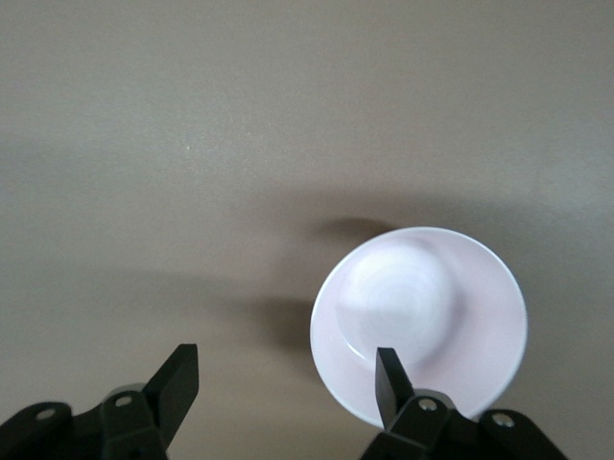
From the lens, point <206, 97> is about 8.9 inches away.
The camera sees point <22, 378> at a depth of 9.7 inches.
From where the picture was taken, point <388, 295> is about 9.3 inches away.
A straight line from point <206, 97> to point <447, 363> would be 8.8 inches long.
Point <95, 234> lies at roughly 9.3 inches from the camera.
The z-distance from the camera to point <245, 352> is 9.7 inches.
